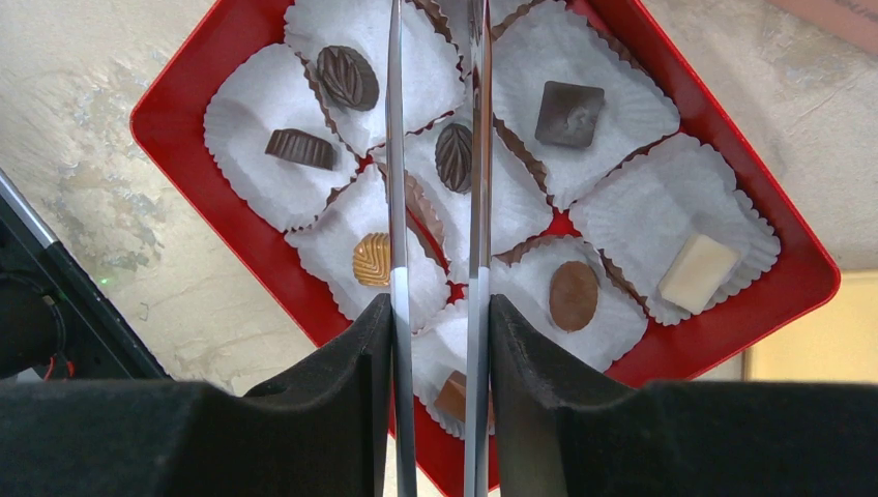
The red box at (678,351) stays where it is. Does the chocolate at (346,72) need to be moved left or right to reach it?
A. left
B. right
B
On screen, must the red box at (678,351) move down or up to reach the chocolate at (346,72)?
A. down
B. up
B
